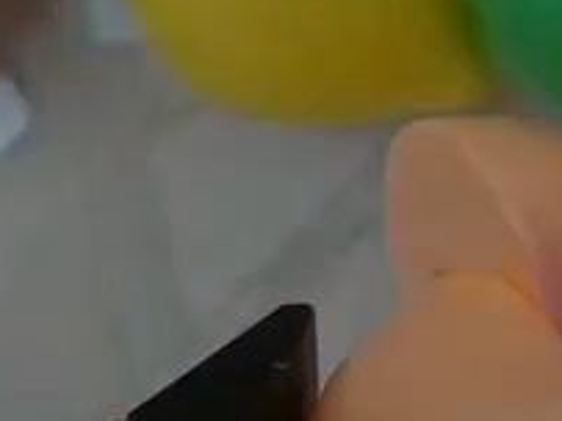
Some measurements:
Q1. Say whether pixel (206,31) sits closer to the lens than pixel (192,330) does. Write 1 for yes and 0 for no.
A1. 1

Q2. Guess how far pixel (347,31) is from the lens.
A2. 0.128 meters

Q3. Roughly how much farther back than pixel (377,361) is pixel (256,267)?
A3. 0.099 meters

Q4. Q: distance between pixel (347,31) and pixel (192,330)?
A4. 0.087 meters

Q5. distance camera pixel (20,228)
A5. 0.188 meters

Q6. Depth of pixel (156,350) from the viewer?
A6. 0.195 meters

